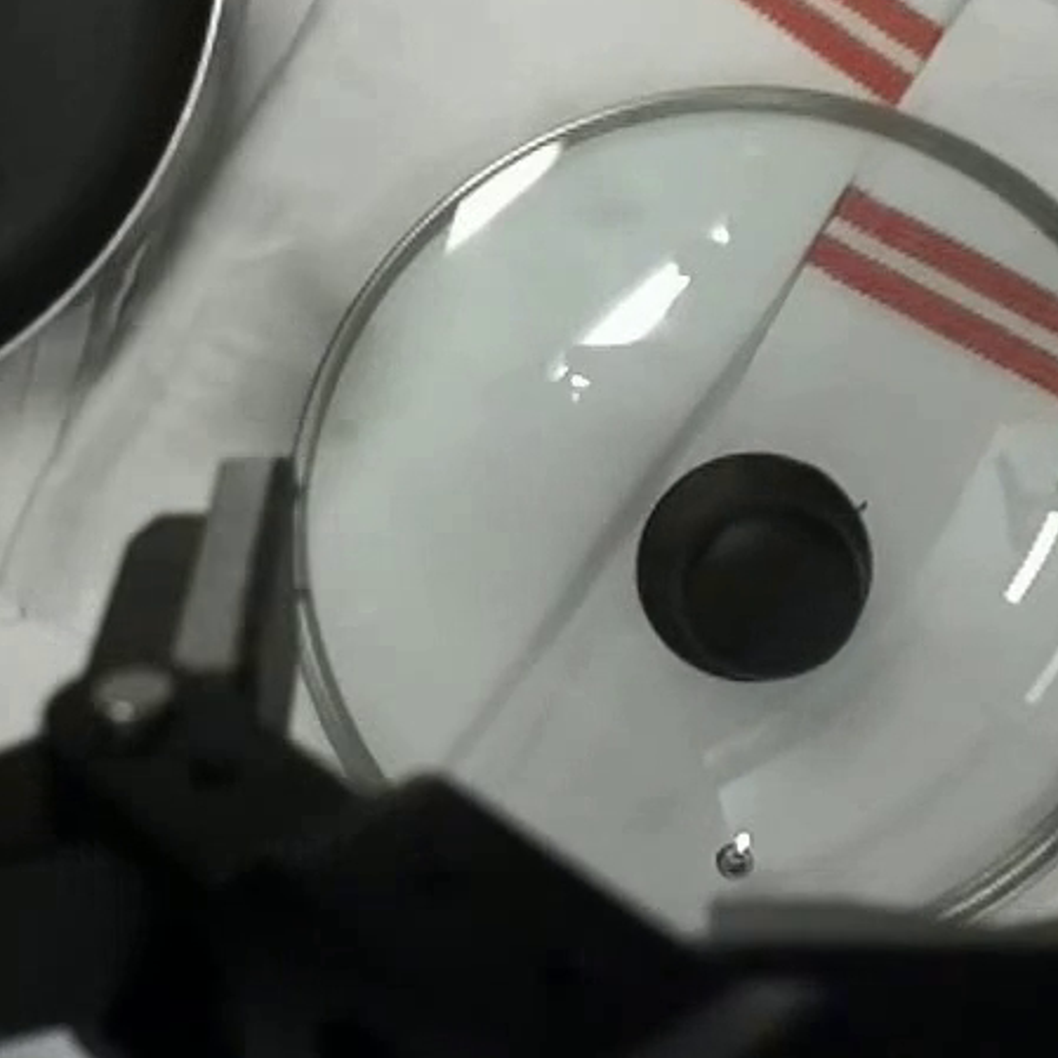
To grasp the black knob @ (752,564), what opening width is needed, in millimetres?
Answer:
59
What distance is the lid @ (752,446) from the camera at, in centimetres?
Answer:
48.2
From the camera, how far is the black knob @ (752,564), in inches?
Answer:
17.6
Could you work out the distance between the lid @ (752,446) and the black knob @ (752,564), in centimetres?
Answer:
4.6
